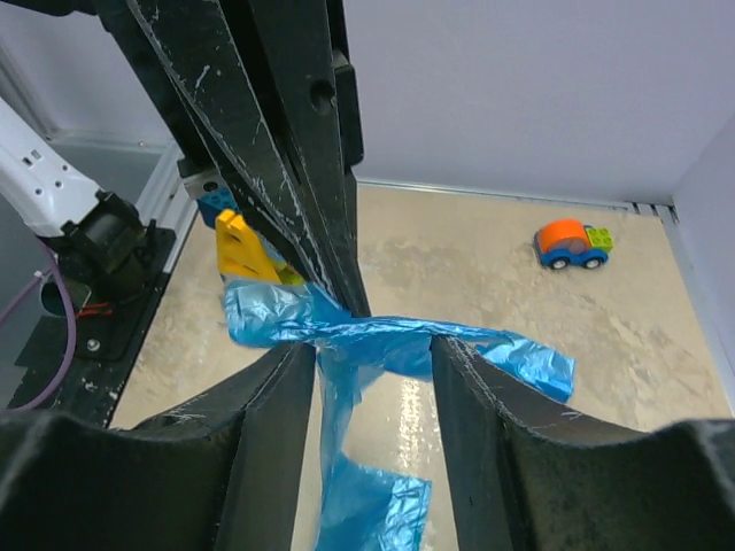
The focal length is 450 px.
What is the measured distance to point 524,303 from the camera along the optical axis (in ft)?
1.962

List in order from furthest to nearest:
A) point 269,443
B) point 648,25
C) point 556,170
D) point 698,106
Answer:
1. point 556,170
2. point 698,106
3. point 648,25
4. point 269,443

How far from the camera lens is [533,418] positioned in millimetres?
76

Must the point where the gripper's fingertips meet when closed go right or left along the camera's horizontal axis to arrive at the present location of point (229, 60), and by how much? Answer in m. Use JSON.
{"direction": "left", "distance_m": 0.040}

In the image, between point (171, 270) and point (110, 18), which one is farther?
point (171, 270)

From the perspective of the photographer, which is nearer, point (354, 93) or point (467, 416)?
point (467, 416)

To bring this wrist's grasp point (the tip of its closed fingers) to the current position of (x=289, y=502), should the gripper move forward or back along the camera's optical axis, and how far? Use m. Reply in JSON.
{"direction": "back", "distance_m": 0.045}

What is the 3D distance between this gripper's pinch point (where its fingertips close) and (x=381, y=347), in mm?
9

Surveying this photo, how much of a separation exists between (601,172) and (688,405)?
0.375 metres

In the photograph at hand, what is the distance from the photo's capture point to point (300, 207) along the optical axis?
0.146 metres

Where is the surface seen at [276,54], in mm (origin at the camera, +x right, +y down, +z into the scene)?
(-29, -65, 127)

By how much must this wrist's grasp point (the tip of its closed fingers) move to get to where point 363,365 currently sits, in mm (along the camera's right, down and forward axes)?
(-3, 13, 19)

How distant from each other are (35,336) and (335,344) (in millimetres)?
546

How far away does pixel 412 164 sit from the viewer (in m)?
0.738

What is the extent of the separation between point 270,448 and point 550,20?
620mm

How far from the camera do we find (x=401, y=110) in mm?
659

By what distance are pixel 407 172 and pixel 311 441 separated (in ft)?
1.506

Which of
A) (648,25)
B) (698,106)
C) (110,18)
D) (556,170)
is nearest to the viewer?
(110,18)

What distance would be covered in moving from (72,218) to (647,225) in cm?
76.0

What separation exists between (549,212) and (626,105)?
178mm

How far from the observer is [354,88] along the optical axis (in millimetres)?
173

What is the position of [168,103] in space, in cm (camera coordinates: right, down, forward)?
(-7.2, -6.1, 15.4)

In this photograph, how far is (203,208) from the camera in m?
0.507

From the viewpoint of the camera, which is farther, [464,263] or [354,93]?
[464,263]

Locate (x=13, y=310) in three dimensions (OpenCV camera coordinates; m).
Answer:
(-0.449, 0.035, 0.551)

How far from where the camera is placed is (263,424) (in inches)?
3.21

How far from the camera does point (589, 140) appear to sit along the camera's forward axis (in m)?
0.674
